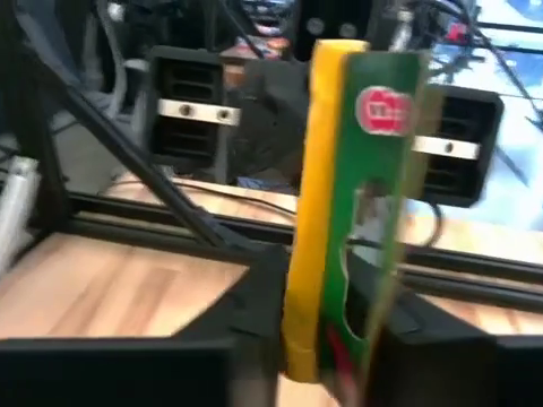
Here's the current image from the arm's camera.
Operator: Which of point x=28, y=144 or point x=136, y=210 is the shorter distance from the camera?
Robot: point x=28, y=144
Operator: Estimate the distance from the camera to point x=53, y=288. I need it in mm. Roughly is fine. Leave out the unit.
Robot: 414
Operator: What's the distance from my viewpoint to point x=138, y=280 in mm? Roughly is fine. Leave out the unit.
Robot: 433
